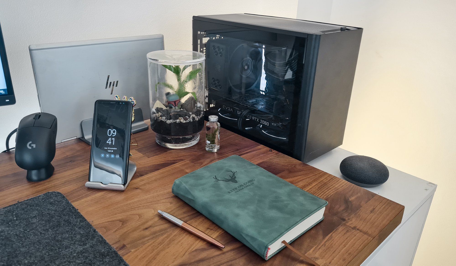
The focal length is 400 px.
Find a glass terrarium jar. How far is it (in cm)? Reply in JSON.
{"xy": [177, 96], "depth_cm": 83.7}
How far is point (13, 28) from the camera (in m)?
0.872
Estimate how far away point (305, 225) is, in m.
0.624
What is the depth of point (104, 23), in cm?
99.9
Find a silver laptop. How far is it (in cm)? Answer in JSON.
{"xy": [90, 77], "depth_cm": 83.9}
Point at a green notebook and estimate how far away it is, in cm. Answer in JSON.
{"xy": [250, 203], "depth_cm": 64.2}
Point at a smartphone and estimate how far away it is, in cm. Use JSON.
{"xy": [110, 141], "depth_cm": 72.9}
